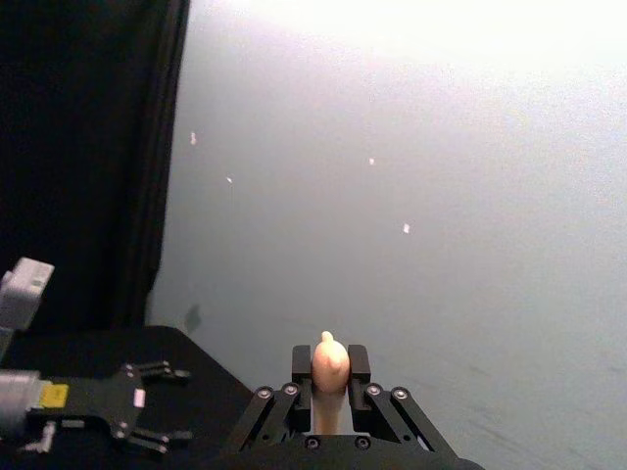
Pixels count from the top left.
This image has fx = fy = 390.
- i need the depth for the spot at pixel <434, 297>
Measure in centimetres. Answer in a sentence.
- The camera is separated from the spot at pixel <434, 297> by 48.5 cm.
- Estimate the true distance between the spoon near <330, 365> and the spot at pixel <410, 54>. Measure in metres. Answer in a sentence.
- The vector from the spoon near <330, 365> to the spot at pixel <410, 54> has a length of 0.492 m.
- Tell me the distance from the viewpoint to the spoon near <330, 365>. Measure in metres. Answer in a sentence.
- The spoon near <330, 365> lies at roughly 0.155 m from the camera.
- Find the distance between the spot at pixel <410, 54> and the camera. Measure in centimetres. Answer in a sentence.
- The distance from the camera to the spot at pixel <410, 54> is 52.3 cm.
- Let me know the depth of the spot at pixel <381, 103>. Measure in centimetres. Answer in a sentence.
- Measured from the camera, the spot at pixel <381, 103> is 55.4 cm away.
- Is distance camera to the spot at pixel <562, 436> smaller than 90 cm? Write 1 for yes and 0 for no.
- 1
